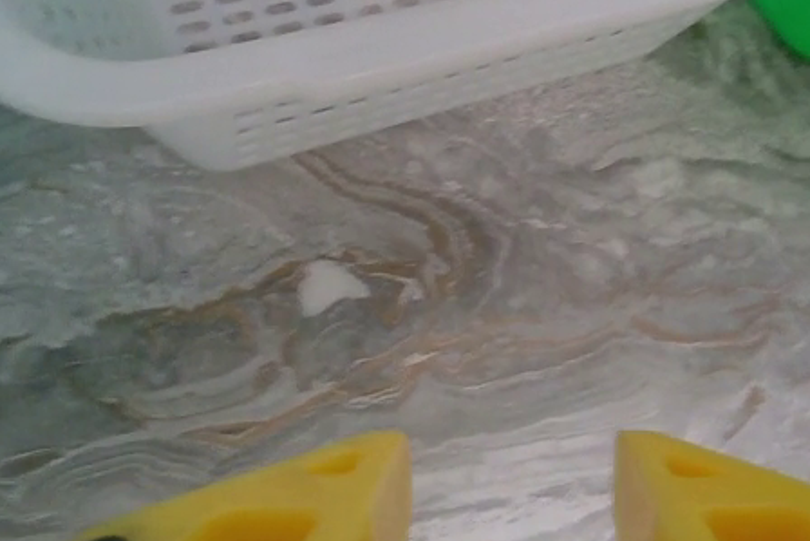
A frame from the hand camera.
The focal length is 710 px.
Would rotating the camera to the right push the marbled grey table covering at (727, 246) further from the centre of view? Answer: no
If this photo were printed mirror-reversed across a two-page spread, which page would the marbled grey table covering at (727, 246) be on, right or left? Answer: left
